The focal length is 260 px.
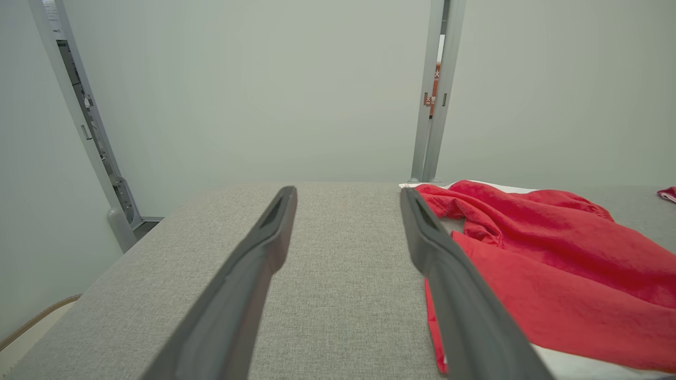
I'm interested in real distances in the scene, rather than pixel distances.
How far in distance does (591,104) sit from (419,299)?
0.84 meters

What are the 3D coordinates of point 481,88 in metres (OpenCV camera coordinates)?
(0.393, -0.254, 0.695)

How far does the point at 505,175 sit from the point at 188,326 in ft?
3.07

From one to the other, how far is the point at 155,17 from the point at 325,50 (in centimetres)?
45.0

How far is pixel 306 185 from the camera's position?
502mm

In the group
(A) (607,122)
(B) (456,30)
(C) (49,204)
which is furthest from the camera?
(A) (607,122)

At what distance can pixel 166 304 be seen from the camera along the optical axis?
0.26 m

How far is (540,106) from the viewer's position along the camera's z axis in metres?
0.71

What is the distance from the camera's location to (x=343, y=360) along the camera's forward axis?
0.21 m

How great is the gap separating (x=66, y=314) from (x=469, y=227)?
468 millimetres

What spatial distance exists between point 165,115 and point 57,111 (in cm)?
27.2

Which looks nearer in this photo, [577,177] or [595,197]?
[595,197]

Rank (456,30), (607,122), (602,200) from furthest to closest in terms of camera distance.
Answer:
1. (607,122)
2. (456,30)
3. (602,200)

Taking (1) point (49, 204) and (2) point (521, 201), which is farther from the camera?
(1) point (49, 204)

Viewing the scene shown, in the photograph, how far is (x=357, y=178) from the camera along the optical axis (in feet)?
2.71

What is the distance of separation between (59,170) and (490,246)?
0.80 meters

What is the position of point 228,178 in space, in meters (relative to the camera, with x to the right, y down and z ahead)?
(-0.360, -0.011, 0.849)

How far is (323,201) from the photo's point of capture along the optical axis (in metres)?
0.43

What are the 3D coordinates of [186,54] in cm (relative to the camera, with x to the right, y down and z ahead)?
(-41.0, -34.8, 68.7)

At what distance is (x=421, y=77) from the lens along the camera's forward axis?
2.267ft

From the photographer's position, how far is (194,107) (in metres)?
0.75

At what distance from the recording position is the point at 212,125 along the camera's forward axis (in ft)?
2.54

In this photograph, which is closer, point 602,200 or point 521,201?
point 521,201
